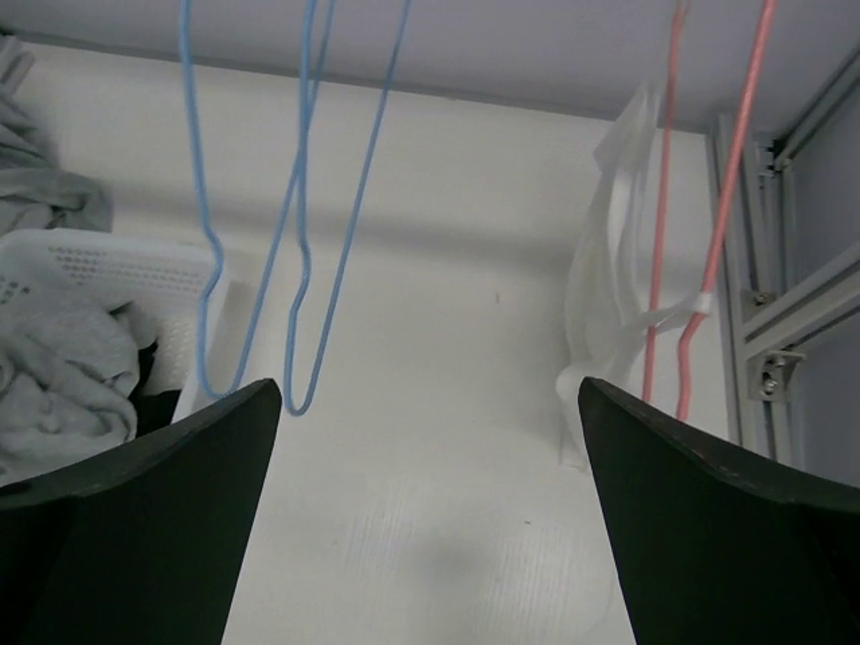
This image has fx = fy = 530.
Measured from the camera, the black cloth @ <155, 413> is 0.52 metres away.
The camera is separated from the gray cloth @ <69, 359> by 0.50 metres.
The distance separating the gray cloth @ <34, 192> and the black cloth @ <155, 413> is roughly 0.33 metres.
